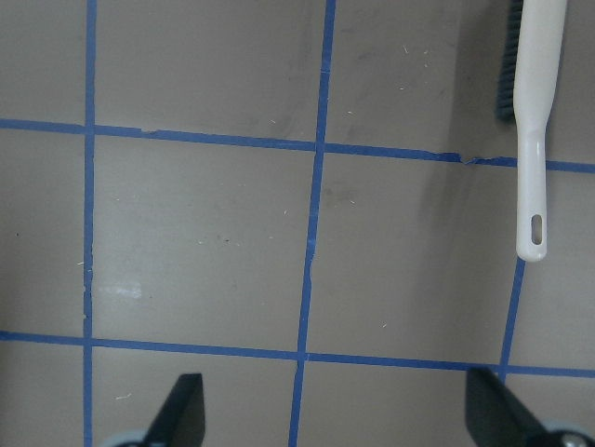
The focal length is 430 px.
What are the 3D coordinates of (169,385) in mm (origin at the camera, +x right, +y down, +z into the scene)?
(-152, 188, 508)

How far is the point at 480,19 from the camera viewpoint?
17.38 inches

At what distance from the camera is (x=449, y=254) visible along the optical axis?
19.03 inches

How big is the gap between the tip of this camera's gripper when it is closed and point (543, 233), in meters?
0.320

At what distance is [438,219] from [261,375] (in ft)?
0.889

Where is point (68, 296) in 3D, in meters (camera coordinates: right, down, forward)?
(-0.261, 0.081, 0.488)

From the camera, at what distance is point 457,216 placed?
0.476 meters

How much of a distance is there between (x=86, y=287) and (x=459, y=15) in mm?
496

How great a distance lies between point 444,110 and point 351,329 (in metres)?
0.262

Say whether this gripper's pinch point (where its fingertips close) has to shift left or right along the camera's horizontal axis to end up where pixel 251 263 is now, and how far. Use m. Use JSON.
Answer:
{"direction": "left", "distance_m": 0.065}

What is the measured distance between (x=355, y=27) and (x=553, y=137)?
242 millimetres

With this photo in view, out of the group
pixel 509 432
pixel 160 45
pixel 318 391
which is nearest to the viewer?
pixel 509 432

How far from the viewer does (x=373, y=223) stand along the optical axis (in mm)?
476

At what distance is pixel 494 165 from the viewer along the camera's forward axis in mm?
467

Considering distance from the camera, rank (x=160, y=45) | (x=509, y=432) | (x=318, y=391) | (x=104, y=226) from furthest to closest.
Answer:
(x=318, y=391)
(x=104, y=226)
(x=160, y=45)
(x=509, y=432)

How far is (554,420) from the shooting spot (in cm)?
52.1

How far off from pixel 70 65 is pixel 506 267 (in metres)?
0.518

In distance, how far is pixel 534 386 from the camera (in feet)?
1.680

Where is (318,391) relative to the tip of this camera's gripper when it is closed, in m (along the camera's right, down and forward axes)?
(0.011, 0.139, 0.350)

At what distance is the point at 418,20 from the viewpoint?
44.1 cm

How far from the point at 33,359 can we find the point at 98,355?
0.249 feet

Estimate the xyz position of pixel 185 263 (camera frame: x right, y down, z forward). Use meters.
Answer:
(-0.126, 0.042, 0.482)

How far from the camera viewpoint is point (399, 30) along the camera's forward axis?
44.3 centimetres

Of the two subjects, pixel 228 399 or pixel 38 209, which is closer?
pixel 38 209

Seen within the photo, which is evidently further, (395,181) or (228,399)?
(228,399)

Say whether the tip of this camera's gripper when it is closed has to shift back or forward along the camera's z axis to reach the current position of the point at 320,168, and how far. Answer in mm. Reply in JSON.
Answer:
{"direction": "forward", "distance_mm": 305}
